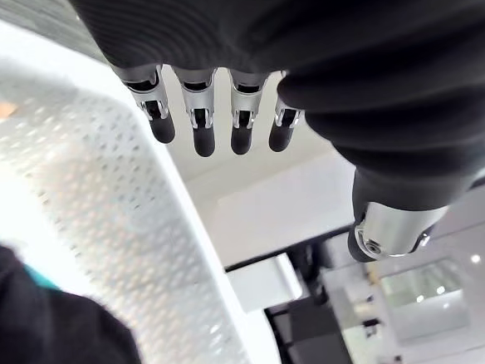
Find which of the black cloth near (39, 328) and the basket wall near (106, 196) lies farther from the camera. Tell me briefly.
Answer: The basket wall, it's more distant.
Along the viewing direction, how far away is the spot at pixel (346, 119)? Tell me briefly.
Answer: Estimated at 68 millimeters.
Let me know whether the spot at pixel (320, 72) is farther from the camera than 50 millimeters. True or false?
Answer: true
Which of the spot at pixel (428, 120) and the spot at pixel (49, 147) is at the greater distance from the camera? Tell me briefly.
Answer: The spot at pixel (49, 147), I'd say.
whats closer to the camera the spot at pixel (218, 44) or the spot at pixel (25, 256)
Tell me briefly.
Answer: The spot at pixel (218, 44) is closest.
